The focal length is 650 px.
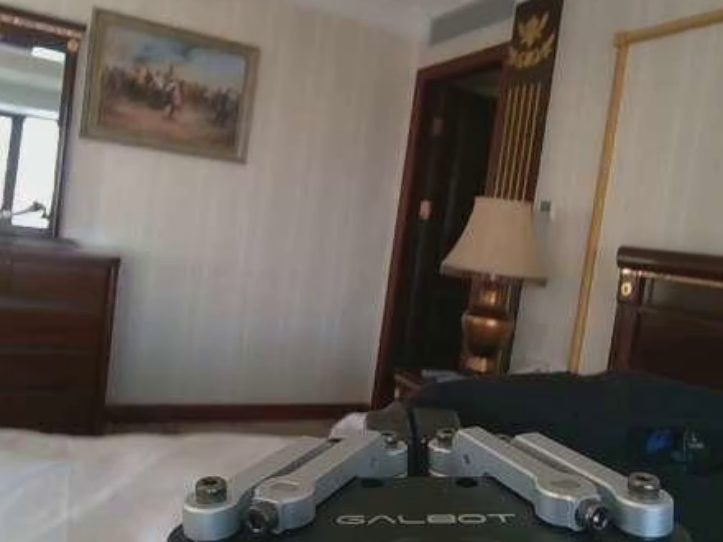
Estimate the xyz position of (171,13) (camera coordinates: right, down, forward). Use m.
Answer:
(-0.913, -1.239, 3.122)

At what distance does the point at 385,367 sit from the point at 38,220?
1.96 meters

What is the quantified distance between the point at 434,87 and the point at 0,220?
89.68 inches

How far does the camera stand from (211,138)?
3268 millimetres

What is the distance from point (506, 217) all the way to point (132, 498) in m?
1.79

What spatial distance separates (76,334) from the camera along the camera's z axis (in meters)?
2.66

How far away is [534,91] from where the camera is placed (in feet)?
9.13

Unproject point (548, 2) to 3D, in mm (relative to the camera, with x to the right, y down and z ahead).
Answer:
(800, -1153, 2759)

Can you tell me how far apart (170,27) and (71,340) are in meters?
1.55

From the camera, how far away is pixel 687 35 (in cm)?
215.6

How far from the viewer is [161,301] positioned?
10.686ft

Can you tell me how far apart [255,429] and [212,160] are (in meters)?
1.42

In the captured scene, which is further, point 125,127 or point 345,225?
point 345,225

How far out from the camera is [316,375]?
368.3cm

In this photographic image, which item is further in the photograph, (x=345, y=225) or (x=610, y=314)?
(x=345, y=225)

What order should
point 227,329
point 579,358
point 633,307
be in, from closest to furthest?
1. point 633,307
2. point 579,358
3. point 227,329

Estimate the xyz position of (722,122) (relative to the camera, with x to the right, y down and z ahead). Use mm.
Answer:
(1135, -468, 2011)

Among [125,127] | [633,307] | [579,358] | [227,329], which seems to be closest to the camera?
[633,307]

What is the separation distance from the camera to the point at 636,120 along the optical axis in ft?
7.58

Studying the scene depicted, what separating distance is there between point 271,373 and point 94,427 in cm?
105.2

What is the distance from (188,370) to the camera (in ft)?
11.01

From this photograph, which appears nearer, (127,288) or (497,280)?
(497,280)

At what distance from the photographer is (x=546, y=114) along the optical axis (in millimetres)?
2730
